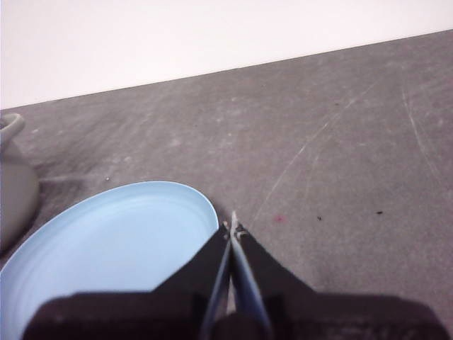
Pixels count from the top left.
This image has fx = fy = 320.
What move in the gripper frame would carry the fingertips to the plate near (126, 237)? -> Left: 107 millimeters, down: 110 millimeters, forward: 162 millimeters.
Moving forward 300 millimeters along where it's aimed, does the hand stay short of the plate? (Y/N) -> N.
